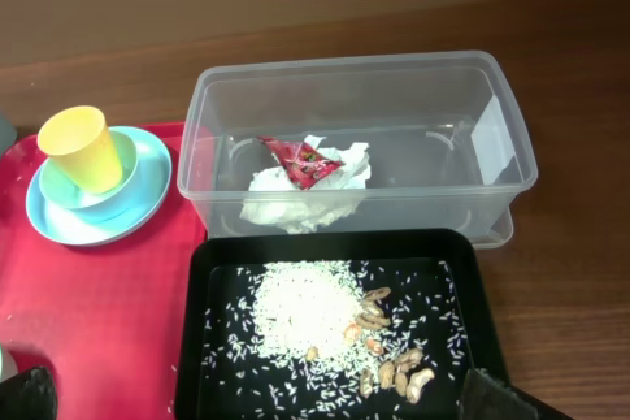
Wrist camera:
When passing the red wrapper over to the cup, does the object travel rightward in the photo?
no

If you cropped inward from the right edge of this photo, which would be cut off first, the red wrapper or the cup?
the red wrapper

If this image were displayed mirrored, would the part of the blue plate seen at column 55, row 221 show up on the right or left half?
right

